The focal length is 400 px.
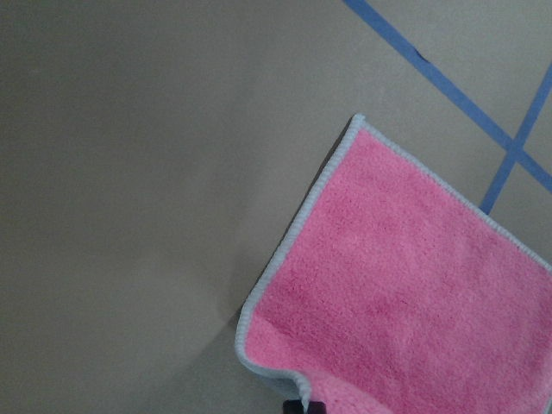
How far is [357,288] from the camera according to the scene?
0.245m

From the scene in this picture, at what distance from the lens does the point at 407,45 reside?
0.253m

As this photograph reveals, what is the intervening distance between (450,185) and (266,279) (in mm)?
139

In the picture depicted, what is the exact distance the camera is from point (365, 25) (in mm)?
243

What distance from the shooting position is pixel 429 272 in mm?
261

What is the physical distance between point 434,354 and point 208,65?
0.227 metres

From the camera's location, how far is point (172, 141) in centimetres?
21.1

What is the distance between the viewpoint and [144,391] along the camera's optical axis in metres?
0.211

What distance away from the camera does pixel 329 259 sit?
0.785ft

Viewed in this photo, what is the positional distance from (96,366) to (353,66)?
0.722 ft

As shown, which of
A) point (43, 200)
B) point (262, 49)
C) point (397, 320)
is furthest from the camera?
point (397, 320)

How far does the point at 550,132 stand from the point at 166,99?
27.2 cm

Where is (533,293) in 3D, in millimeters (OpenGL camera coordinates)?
(189, -63, -293)

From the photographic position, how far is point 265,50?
0.225 m

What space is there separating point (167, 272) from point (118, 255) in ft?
0.087

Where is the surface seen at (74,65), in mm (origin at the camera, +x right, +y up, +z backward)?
(-99, 70, -196)

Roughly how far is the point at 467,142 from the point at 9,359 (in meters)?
0.293

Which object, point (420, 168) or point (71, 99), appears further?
point (420, 168)

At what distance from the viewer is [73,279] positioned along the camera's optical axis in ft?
0.654

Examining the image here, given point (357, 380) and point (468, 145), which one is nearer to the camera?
point (357, 380)

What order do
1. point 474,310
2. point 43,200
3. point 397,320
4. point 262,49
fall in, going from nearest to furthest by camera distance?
point 43,200
point 262,49
point 397,320
point 474,310

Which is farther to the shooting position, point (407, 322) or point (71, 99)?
point (407, 322)

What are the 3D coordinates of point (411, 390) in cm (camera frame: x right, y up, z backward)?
(8.7, -11.7, -25.7)
